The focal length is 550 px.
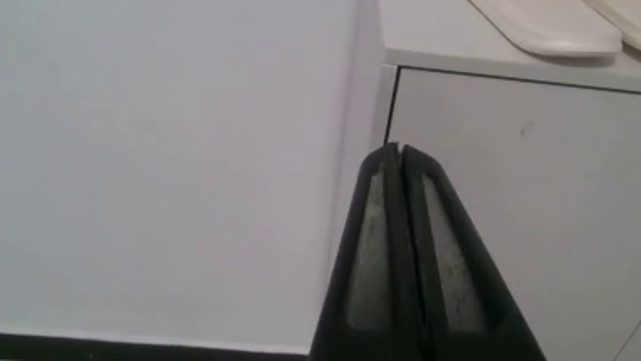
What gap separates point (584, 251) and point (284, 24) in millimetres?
410

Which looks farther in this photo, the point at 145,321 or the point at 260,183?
the point at 145,321

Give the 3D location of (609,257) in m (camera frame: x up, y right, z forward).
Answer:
(-0.064, 0.240, 0.433)

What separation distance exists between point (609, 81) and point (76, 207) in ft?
2.362

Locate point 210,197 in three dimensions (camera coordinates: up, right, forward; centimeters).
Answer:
(-2.4, -15.6, 78.3)

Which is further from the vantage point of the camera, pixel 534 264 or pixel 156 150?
pixel 156 150

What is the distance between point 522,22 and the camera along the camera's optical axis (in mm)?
341

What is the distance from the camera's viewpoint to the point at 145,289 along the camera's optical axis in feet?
2.954

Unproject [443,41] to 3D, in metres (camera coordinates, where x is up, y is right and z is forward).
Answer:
(0.088, 0.078, 0.339)

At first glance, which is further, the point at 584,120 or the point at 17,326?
the point at 17,326

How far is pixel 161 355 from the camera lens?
977 millimetres

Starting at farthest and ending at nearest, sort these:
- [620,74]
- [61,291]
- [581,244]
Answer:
[61,291], [581,244], [620,74]

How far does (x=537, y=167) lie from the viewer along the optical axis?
0.378 meters

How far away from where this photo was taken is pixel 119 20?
0.646 meters

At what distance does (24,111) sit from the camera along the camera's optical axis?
0.715 meters

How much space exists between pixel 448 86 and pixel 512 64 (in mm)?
41

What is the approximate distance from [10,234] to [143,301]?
0.223 m

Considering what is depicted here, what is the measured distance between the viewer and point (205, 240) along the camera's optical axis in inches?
32.76

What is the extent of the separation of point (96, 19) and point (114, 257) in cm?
37.9

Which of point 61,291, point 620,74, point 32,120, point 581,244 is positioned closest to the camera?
point 620,74

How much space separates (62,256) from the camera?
2.819 feet

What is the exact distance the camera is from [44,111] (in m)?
0.715

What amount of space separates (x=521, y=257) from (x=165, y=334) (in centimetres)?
72.2
